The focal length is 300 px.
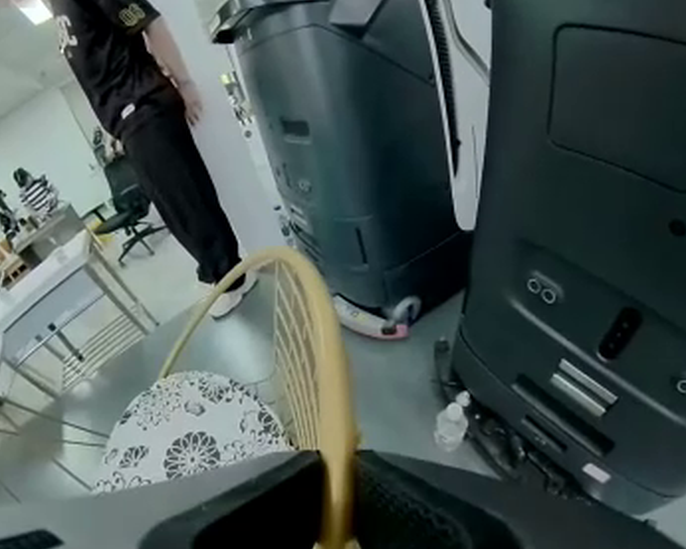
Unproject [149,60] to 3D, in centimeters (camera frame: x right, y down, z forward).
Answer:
(-65.9, -75.8, 82.7)

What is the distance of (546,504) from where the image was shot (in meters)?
0.055

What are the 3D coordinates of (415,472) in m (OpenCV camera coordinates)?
(0.023, 0.062, 0.080)

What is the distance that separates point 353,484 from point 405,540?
31 millimetres

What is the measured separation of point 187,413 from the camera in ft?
1.301

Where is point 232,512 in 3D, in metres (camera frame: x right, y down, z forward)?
(-0.028, 0.059, 0.059)

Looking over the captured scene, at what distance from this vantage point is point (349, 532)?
87mm

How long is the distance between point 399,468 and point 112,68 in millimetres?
1264

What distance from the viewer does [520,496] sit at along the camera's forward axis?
6.0 centimetres

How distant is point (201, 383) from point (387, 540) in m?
0.419

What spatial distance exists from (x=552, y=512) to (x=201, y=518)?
0.284ft

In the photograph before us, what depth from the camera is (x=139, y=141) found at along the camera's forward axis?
0.910 meters

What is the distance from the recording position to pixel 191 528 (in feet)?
0.162

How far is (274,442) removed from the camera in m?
0.363

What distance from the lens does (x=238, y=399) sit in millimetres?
400

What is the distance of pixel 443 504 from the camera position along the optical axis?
0.062 metres

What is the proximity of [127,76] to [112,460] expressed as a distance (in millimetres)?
1112
